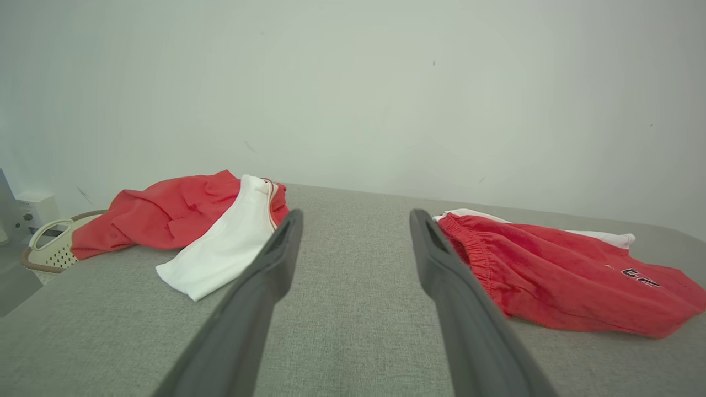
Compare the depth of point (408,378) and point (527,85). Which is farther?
Point (527,85).
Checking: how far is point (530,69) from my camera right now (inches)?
21.5 inches.
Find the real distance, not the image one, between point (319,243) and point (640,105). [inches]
30.4 inches.
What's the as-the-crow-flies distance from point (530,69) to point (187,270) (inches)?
27.0 inches.
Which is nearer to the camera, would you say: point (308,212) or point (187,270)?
Point (187,270).
